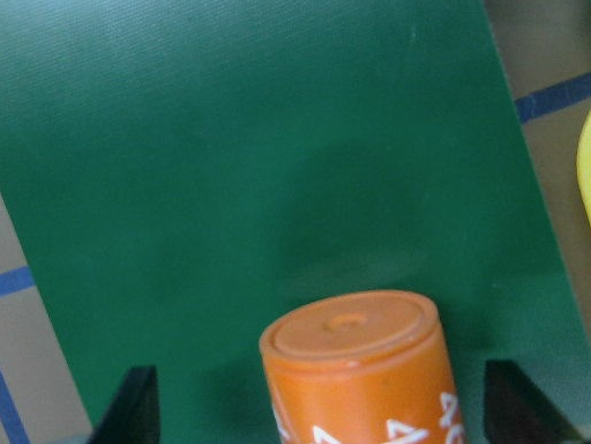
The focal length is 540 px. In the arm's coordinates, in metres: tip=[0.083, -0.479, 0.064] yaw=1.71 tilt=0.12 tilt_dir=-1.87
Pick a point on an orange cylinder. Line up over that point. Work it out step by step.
Orange cylinder: pixel (357, 363)
Going straight down, the gripper lands at: (317, 375)
Error right in the picture ≈ 0.010 m
Error up in the picture ≈ 0.020 m
Picture right, in the arm's axes = (cos(yaw), sin(yaw)) = (cos(1.71), sin(1.71)) = (-0.139, 0.990)
Picture up, in the arm's axes = (-sin(yaw), cos(yaw)) = (-0.990, -0.139)
Move = error right × picture right + error up × picture up = 0.010 × (-0.139, 0.990) + 0.020 × (-0.990, -0.139) = (-0.021, 0.007) m
New position = tip + move = (0.083, -0.479) + (-0.021, 0.007) = (0.062, -0.472) m
Length of the move = √((-0.021)² + 0.007²) = 0.022 m
Already lined up (within 0.02 m)? 0.022 ≥ 0.02, so no
